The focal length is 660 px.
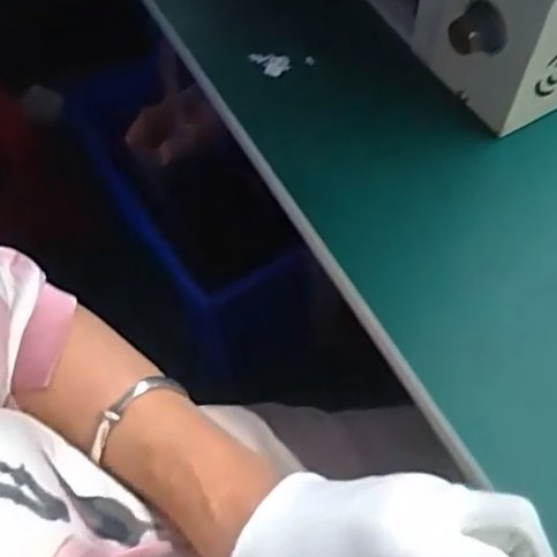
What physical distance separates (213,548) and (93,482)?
0.228 ft

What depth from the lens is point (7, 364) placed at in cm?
37.4

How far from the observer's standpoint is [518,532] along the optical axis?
0.28 metres

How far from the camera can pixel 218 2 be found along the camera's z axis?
0.61m

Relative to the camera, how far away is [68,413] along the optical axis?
36.4 cm

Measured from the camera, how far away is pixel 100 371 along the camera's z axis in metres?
0.38

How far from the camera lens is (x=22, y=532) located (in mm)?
278

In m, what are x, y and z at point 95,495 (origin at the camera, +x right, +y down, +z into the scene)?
(-0.089, 0.104, 0.342)

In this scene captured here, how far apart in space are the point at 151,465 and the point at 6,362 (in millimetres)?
103

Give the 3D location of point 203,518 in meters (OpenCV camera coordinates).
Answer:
(-0.034, 0.109, 0.321)

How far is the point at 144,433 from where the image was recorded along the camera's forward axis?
34.8 cm

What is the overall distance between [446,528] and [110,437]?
173 mm

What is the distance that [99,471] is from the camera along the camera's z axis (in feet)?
1.15

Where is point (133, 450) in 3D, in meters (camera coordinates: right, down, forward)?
(-0.072, 0.085, 0.347)

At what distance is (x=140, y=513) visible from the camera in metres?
0.34
